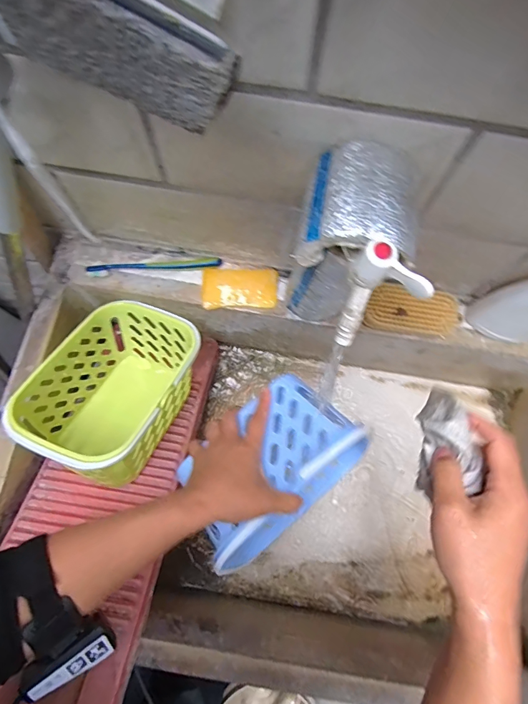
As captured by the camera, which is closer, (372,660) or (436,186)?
(436,186)

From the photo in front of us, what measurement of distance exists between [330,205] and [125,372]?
45.6 cm

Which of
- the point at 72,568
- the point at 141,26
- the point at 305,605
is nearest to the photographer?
the point at 141,26

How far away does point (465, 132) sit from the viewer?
0.310 meters

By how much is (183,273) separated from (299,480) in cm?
32.8

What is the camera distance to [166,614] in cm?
53.4

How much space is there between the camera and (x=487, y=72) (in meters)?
0.262

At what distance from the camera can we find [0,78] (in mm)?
278

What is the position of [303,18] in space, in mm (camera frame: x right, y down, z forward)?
(25, -207, 252)

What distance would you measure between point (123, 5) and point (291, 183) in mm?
240

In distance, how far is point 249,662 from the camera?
1.516 feet

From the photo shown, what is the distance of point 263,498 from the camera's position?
1.329ft

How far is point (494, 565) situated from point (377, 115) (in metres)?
0.327

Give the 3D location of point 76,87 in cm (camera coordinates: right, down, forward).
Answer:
(-14.9, -21.0, 32.1)

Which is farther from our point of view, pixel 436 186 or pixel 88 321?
pixel 88 321

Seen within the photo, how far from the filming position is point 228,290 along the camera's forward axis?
22.31 inches

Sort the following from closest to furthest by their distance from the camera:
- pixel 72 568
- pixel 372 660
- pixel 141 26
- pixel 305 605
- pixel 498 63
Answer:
1. pixel 141 26
2. pixel 498 63
3. pixel 72 568
4. pixel 372 660
5. pixel 305 605

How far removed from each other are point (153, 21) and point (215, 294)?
39.0 cm

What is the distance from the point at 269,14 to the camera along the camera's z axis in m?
0.251

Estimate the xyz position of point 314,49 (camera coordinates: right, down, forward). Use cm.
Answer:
(3.4, -20.0, 26.8)

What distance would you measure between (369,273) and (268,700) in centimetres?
131.6

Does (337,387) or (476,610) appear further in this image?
(337,387)

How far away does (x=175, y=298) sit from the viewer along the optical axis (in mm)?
580
